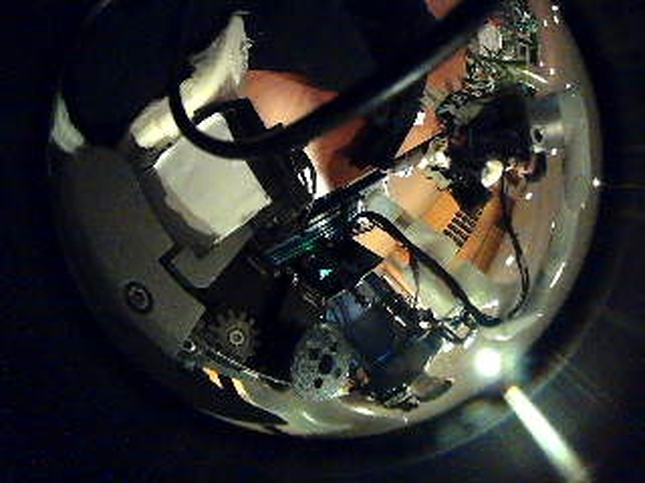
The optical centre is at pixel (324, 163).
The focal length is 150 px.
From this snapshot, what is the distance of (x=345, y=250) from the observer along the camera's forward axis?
1.661ft

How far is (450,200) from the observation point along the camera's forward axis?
12.412 ft

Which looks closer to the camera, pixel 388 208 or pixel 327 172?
pixel 327 172

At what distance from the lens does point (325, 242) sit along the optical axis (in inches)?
19.15

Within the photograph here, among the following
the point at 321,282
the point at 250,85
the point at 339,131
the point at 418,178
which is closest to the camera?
the point at 250,85

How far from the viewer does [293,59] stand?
150 mm

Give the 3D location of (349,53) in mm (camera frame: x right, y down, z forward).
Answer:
(34, -151, 179)

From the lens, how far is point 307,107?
0.193 meters

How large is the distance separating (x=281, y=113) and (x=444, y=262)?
0.451 metres

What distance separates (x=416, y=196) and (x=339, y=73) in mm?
3380

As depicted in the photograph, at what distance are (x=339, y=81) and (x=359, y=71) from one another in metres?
0.039

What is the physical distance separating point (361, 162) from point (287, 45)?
0.246 m

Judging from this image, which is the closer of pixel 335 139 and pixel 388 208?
pixel 335 139

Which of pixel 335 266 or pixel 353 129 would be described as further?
pixel 335 266

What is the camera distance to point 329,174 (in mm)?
283

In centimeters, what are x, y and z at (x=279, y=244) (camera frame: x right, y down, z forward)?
(-12.5, 22.4, 37.7)

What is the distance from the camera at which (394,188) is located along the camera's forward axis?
7.068 feet

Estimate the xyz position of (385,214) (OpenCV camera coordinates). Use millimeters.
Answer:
(181, 153, 421)

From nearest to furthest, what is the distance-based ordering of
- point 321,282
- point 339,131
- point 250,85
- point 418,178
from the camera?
point 250,85
point 339,131
point 321,282
point 418,178

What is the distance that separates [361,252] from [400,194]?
86.25 inches

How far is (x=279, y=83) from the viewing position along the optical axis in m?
0.159

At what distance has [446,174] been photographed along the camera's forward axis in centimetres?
25.3

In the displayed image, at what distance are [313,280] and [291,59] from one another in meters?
0.578
